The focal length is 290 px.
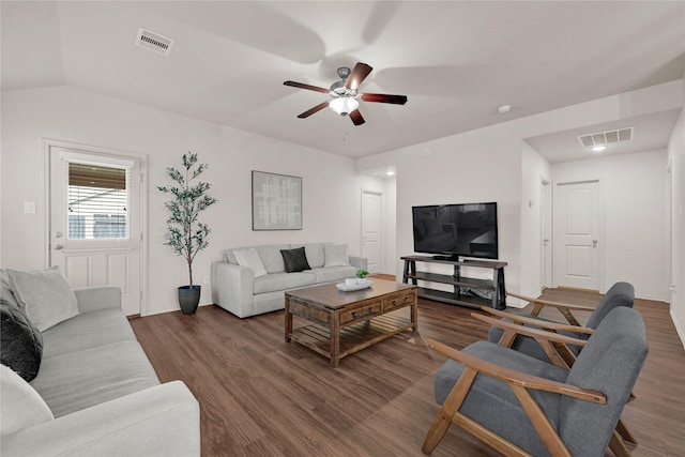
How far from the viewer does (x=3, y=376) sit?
810 millimetres

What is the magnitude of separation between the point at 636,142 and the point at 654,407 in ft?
13.3

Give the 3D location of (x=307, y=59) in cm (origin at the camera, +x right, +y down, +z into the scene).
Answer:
(-32, -154, 268)

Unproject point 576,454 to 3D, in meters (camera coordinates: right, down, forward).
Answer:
(0.90, 0.87, 1.13)

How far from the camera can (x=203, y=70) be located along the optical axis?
2.88 m

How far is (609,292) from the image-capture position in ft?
6.20

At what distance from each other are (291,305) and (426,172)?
11.7 feet

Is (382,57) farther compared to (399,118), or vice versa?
(399,118)

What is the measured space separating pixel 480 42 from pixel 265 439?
324 cm

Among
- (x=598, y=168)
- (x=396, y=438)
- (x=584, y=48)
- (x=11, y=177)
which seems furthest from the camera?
(x=598, y=168)

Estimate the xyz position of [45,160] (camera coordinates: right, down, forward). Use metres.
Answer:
(-3.25, -0.75, 3.21)

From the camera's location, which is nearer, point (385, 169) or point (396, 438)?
point (396, 438)

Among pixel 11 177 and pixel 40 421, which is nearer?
pixel 40 421

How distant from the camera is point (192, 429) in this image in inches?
40.3

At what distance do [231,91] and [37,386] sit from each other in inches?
120

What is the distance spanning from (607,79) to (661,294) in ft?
12.4

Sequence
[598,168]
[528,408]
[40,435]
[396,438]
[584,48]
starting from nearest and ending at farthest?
[40,435] < [528,408] < [396,438] < [584,48] < [598,168]

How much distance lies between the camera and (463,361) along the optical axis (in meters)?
1.33

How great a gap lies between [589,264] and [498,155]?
293 cm

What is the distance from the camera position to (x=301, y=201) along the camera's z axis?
552cm

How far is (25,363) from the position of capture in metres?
1.30

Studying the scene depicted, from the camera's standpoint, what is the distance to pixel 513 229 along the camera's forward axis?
13.9ft

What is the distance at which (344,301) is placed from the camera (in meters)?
2.63
